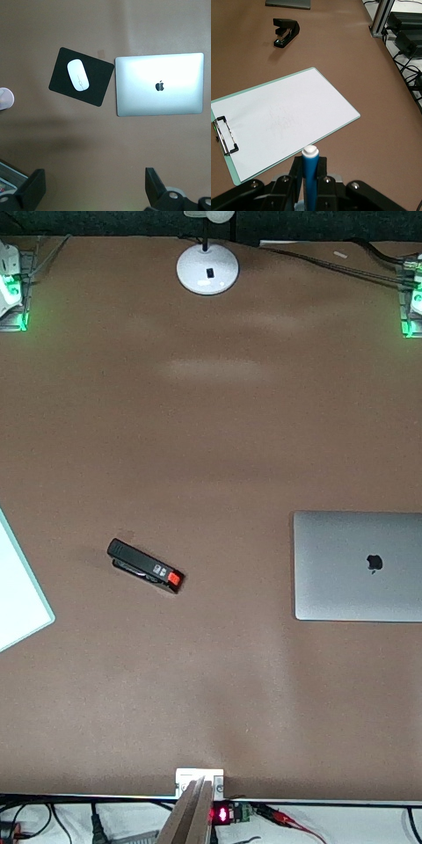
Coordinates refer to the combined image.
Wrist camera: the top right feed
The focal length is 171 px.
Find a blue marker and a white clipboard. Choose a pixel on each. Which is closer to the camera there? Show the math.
Blue marker: at (310, 175), depth ~ 14.6 cm
White clipboard: at (280, 118), depth ~ 39.5 cm
Depths: 14.6 < 39.5
Closer: blue marker
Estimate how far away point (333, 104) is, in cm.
44.4
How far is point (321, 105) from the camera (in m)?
0.436
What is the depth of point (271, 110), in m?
0.408
